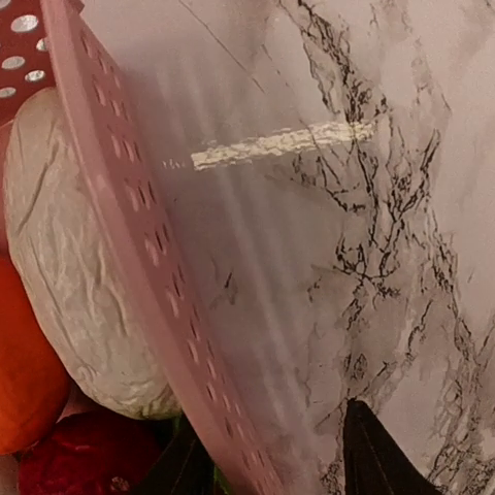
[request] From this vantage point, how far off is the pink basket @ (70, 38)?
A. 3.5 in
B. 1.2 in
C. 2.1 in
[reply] C
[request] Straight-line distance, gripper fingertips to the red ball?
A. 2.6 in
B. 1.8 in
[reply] A
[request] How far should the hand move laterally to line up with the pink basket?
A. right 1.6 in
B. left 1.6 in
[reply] B
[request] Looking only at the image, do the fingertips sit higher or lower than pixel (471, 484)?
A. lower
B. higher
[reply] B
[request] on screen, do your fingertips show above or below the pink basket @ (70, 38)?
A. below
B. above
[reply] A
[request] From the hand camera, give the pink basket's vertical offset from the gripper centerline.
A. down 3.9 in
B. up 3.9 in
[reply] B
